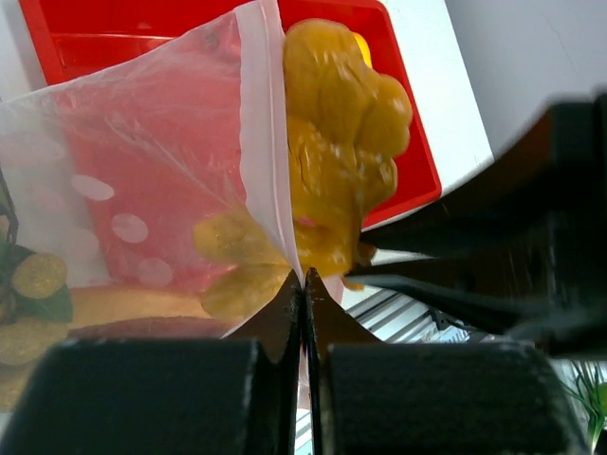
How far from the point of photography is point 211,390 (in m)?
0.030

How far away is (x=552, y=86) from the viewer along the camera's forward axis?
71.6 centimetres

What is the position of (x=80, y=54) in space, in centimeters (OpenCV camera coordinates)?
(-21.8, -17.1, 35.5)

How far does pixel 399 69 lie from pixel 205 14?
0.899 feet

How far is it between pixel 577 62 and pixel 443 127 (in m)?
0.277

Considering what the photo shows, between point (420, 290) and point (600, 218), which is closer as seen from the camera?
point (600, 218)

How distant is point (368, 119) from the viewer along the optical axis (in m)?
0.153

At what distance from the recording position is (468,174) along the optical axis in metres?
0.716

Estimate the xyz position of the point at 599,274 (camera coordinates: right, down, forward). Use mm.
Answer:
(74, 11, 90)

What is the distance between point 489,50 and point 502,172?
0.837 metres

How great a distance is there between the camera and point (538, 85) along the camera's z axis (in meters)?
0.734

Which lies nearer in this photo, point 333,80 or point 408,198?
point 333,80

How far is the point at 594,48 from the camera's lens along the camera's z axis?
65.4cm

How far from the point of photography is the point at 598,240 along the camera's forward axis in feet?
0.297

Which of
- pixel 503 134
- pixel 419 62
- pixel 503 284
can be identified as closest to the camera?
pixel 503 284

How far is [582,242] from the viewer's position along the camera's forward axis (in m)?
0.093

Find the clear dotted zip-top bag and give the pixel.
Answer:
(123,190)

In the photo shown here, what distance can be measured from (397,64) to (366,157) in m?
0.429
